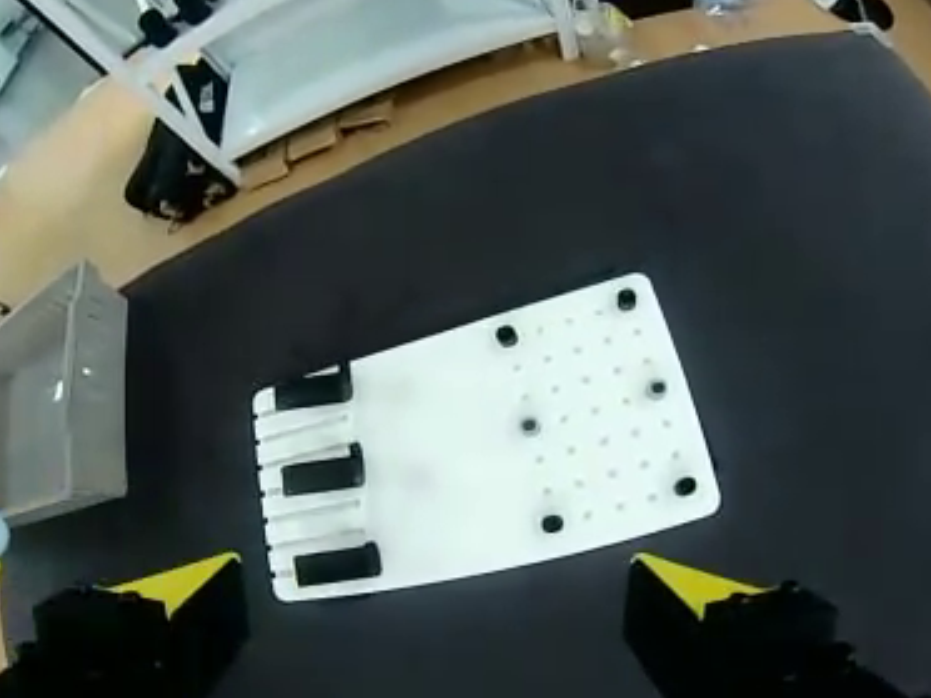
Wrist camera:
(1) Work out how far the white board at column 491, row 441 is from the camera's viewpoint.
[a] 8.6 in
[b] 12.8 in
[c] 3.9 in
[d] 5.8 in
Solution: b
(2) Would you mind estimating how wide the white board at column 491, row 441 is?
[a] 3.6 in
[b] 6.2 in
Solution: b
